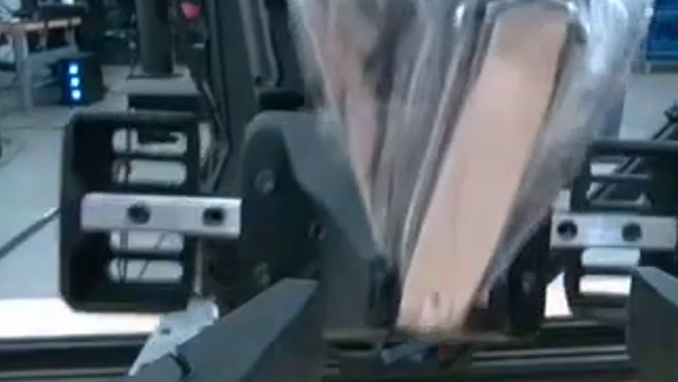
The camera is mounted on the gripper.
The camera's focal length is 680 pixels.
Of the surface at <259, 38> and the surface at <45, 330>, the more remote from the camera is the surface at <45, 330>.
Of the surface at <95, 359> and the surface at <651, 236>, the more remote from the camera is the surface at <95, 359>.
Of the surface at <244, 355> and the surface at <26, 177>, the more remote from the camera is the surface at <26, 177>.
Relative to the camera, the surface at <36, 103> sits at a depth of 555.9 cm.
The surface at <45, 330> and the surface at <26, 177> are 409.7 cm apart.
